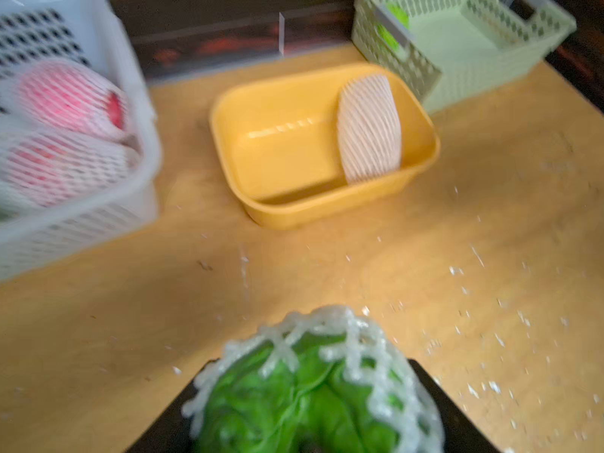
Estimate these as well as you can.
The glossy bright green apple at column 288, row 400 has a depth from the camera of 66 mm.
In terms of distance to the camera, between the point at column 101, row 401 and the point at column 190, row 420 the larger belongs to the point at column 101, row 401.
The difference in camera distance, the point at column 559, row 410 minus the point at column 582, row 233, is -88 mm.
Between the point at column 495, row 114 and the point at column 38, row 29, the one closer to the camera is the point at column 38, row 29.
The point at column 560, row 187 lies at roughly 363 mm from the camera.
